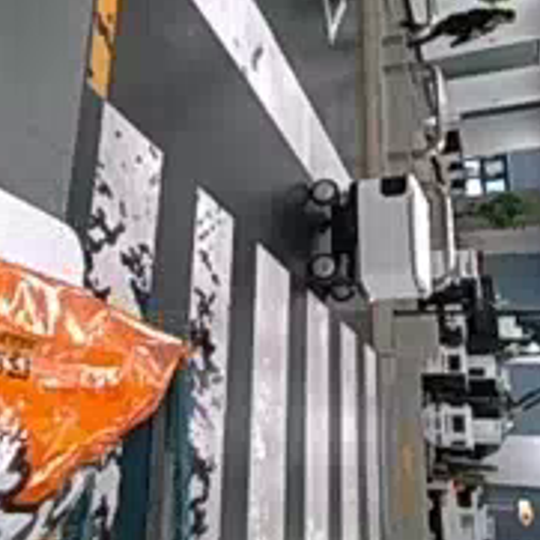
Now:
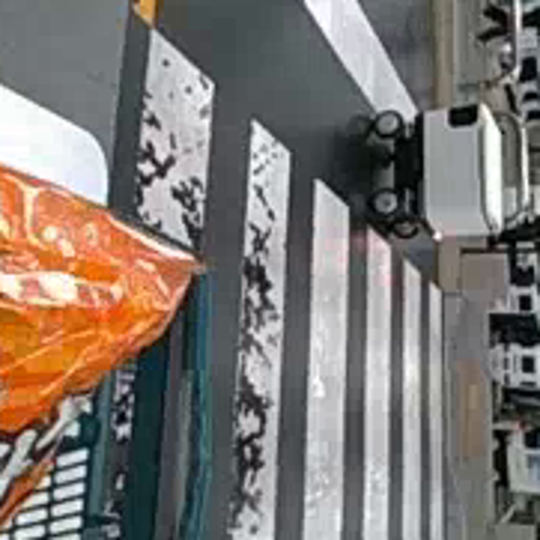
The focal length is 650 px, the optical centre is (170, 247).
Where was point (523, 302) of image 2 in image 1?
[452, 362]
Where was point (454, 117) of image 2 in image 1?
[385, 187]
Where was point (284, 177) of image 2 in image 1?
[228, 243]
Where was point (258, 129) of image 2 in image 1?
[202, 197]
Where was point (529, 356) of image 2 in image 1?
[459, 415]
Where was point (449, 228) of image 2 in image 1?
[382, 291]
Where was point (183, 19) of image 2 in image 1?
[134, 92]
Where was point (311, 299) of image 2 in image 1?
[254, 362]
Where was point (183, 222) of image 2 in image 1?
[131, 287]
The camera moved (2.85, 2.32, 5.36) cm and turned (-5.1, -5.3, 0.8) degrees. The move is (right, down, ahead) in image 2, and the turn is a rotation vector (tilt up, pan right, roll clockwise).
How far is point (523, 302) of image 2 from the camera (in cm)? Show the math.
Match in image 1: (452, 362)
Lens distortion: small
Corrected for the turn = (452, 362) rotated by (5.1, 5.3, -0.8) degrees = (524, 302)
Disparity in x = 524 - 523 = 1 px, too small to triangulate
Depth ≈ 797.5 cm
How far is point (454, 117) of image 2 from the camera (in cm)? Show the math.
Match in image 1: (385, 187)
Lens distortion: small
Corrected for the turn = (385, 187) rotated by (5.1, 5.3, -0.8) degrees = (456, 121)
Disparity in y = 121 - 117 = 4 px, too small to triangulate
Depth ≈ 386.3 cm
